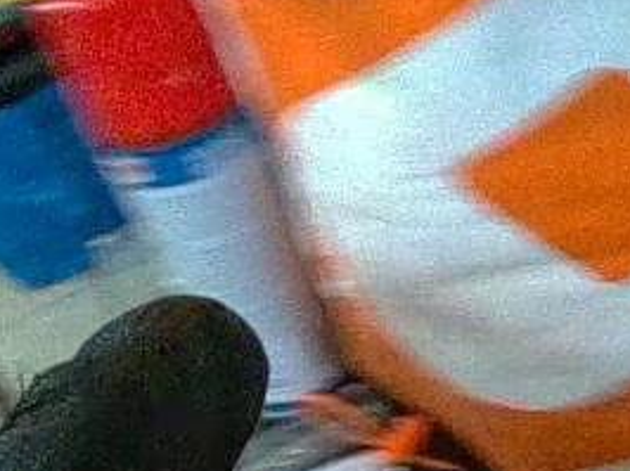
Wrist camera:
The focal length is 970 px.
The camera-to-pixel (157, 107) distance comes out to 0.313 meters.
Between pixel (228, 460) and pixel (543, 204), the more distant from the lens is pixel (543, 204).
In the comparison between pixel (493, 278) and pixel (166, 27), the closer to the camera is pixel (493, 278).
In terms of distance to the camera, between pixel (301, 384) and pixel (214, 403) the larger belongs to pixel (301, 384).
